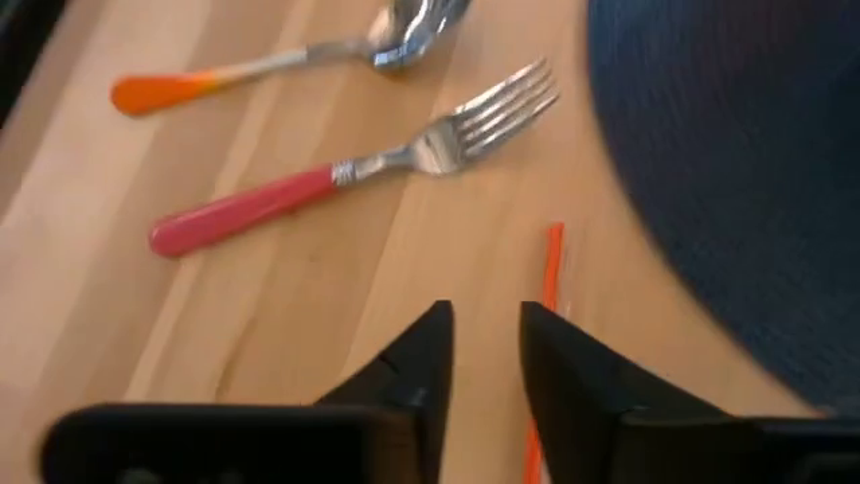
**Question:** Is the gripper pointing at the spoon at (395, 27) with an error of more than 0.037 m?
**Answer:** yes

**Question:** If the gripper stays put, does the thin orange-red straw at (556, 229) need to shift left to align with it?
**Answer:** yes

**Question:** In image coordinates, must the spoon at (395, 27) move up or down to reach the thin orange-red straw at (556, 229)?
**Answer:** down

